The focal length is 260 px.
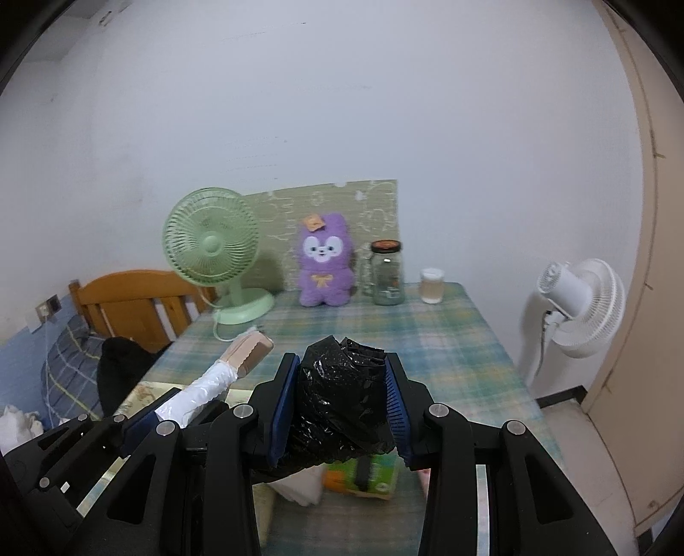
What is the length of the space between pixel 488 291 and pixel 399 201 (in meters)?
0.374

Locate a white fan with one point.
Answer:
[586,308]

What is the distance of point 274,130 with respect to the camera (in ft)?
1.827

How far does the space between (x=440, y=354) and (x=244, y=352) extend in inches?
14.64

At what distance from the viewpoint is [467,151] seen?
541 mm

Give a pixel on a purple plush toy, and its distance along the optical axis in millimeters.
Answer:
(325, 267), 600 millimeters

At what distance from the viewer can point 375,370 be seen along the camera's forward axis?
0.327ft

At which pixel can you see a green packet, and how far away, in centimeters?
(372, 475), 22.6 centimeters

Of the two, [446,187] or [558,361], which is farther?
[558,361]

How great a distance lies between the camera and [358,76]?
0.483 meters

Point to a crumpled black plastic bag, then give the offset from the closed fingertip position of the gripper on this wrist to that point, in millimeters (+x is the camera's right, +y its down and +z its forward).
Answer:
[338, 402], offset (-2, 4, -37)

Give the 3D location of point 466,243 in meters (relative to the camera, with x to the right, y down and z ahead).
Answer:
(0.341, -0.137, 0.643)

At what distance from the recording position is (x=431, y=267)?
681mm

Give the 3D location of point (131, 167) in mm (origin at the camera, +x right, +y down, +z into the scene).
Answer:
(-690, -421, 591)

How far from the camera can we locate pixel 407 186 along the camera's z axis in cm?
59.9

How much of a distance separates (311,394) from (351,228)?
60.0 cm

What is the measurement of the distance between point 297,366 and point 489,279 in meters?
0.727

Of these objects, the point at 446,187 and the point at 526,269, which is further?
the point at 526,269

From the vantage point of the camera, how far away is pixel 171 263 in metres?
0.474

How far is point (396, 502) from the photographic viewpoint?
211mm

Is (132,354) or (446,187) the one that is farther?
(132,354)
